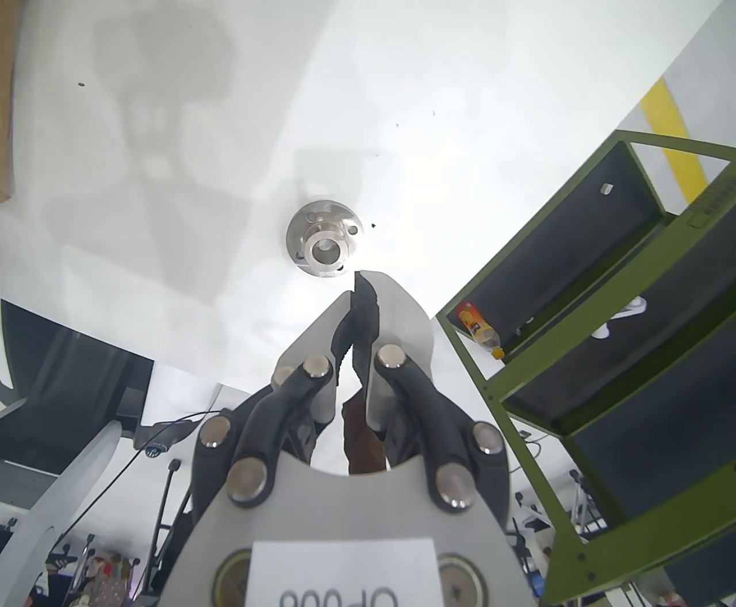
| the surface at (554, 158) range from camera | 18.3 centimeters |
| range to the orange bottle located at (482, 330) | 82.2 centimeters |
| camera depth of the surface at (585, 127) | 17.3 centimeters |
